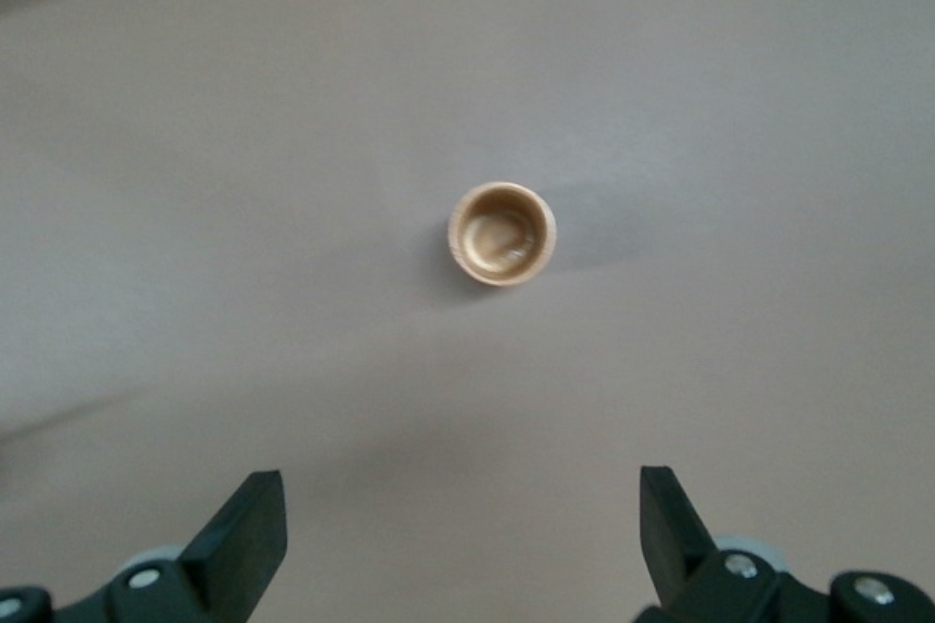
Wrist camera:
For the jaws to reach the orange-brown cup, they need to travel one centimetre to the right, four centimetres up and forty-one centimetres forward.
